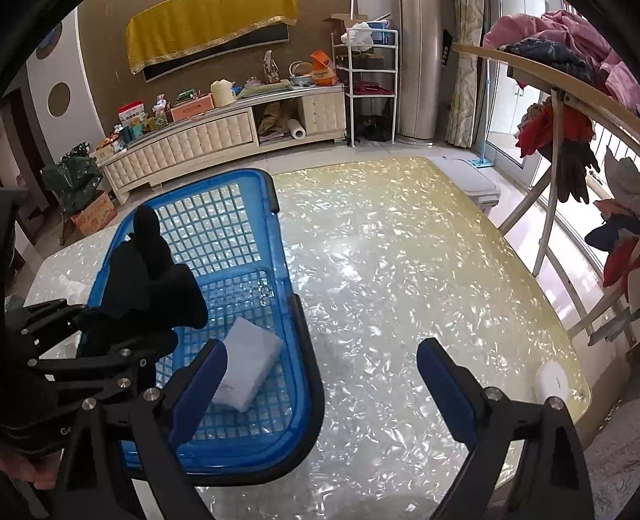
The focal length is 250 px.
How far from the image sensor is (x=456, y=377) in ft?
0.244

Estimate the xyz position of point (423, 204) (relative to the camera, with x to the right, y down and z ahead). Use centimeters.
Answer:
(17.8, -9.7, 40.5)

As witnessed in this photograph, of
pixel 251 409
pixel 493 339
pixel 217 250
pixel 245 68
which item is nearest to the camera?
pixel 251 409

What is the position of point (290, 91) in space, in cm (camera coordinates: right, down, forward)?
(-17.9, -101.3, 127.4)

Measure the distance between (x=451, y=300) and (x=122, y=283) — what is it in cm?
32.8

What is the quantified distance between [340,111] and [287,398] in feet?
5.433

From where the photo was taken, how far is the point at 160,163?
4.466ft

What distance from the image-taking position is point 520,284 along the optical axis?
11.00 inches

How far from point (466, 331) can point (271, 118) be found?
1.745 metres

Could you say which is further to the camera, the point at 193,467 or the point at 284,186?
the point at 284,186

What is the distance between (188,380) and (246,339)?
0.170 m

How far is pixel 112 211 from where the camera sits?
1.320 metres

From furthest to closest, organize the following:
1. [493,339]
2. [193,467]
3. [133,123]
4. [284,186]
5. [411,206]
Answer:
[133,123]
[284,186]
[411,206]
[493,339]
[193,467]

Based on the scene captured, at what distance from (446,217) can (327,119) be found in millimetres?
1394

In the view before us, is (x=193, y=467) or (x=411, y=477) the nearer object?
(x=193, y=467)

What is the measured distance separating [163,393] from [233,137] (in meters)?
1.655

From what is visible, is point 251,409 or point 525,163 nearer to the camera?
point 251,409

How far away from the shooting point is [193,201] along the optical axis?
25.1 cm

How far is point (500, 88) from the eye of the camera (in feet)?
3.836

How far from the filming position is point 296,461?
0.277 feet

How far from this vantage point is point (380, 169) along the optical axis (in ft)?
1.610

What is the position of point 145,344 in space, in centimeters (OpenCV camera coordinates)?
(-10.5, 4.9, 12.0)

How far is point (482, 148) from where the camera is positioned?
57.97 inches
